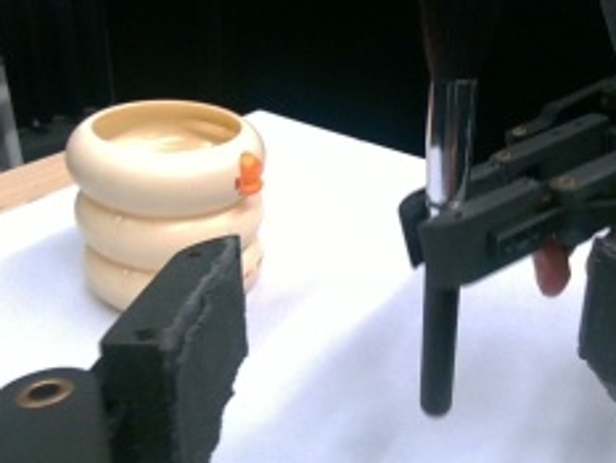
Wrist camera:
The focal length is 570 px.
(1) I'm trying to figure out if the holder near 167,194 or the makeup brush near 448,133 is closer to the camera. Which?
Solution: The closer one is the makeup brush.
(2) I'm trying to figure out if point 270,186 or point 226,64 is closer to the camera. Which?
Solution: The closer one is point 270,186.
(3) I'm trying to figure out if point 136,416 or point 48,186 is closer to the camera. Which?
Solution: The closer one is point 136,416.
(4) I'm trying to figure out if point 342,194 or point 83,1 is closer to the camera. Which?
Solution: The closer one is point 342,194.
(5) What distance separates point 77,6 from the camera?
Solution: Looks like 2.159 m.
